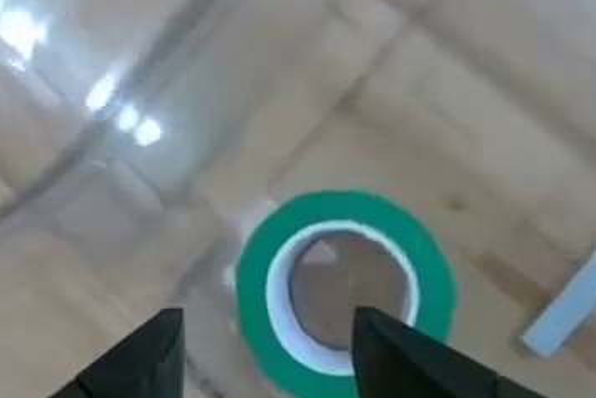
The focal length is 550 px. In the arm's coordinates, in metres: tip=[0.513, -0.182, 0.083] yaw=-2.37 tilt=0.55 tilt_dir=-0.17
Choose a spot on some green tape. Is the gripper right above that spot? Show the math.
Green tape: pixel (344, 295)
Spot straight below the gripper: (334, 308)
Offset right in the image ≈ 0.003 m
Offset up in the image ≈ 0.004 m
Image right, in the arm's axes = (cos(yaw), sin(yaw)) = (cos(-2.37), sin(-2.37)) = (-0.717, -0.697)
Image up, in the arm's axes = (-sin(yaw), cos(yaw)) = (0.697, -0.717)
Move = offset right · image right + offset up · image up = 0.003 · (-0.717, -0.697) + 0.004 · (0.697, -0.717) = (0.001, -0.005) m
Goal = tip + move = (0.513, -0.182) + (0.001, -0.005) = (0.514, -0.187) m
Distance to move = √(0.001² + (-0.005)²) = 0.005 m
Lined up (within 0.02 m)? 0.005 < 0.02, so yes
